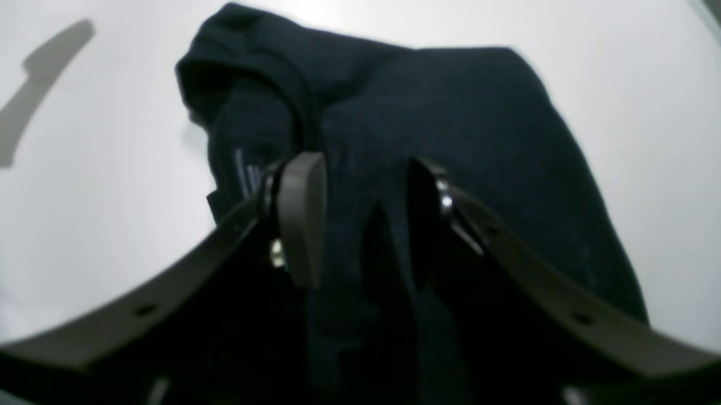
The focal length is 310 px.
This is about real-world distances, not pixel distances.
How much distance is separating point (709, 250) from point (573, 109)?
0.192m

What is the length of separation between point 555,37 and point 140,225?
14.20 inches

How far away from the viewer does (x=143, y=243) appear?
0.564 feet

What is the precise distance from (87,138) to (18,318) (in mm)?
99

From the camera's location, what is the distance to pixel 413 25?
0.245 m

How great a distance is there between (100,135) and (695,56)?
1.822 ft

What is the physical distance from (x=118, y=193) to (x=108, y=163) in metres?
0.017

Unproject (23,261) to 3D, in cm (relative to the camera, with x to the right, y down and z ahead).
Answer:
(-17.3, 3.0, 15.5)

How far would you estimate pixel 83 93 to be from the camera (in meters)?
0.175

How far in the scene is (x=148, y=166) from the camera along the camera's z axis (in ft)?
0.581

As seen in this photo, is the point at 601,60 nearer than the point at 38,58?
No

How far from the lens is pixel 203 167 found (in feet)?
0.609

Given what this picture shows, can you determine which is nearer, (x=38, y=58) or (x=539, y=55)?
(x=38, y=58)

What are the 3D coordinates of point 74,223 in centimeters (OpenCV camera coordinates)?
(-15.4, 1.1, 16.3)

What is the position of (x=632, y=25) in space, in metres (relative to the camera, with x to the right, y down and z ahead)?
(0.280, -0.183, 0.312)

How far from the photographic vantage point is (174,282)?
0.201ft

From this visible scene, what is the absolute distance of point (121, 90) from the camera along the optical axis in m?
0.180

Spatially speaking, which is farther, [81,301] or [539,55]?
[539,55]

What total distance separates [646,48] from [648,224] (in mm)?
187

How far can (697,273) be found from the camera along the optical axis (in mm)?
279

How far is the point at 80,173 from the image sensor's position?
167mm
